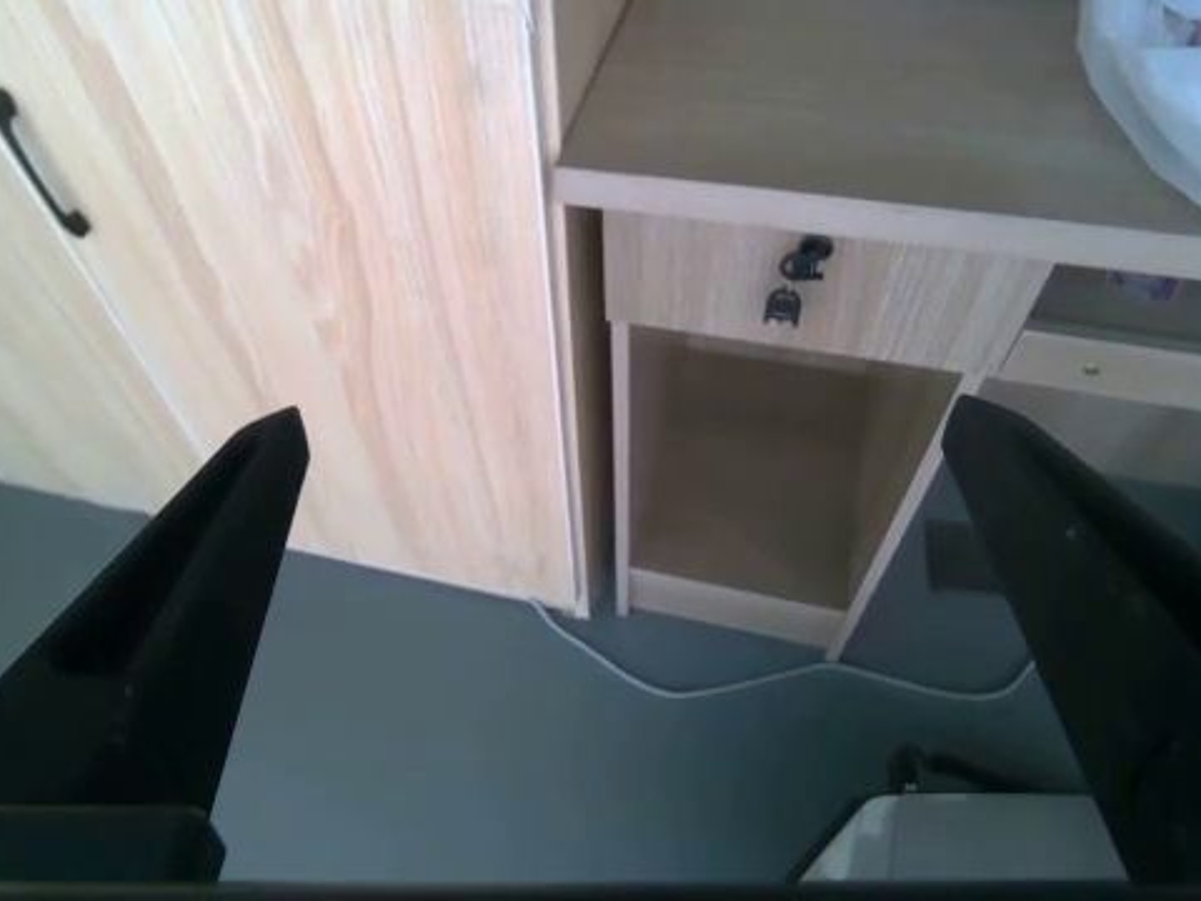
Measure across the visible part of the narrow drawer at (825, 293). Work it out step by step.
True size ≈ 29.5 cm
Endpoints: (607, 264), (1022, 320)
Apparent size = √((1022 - 607)² + (320 - 264)²) = 419 px
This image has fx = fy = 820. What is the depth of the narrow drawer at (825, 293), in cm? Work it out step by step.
Distance from the camera = focal length · true size / apparent size = 820 · 29.5 / 419 = 57.7 cm
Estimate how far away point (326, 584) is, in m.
1.154
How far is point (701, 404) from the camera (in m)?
1.166
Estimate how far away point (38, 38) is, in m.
0.550
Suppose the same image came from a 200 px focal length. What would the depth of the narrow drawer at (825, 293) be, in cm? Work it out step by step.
Distance from the camera = focal length · true size / apparent size = 200 · 29.5 / 419 = 14.1 cm
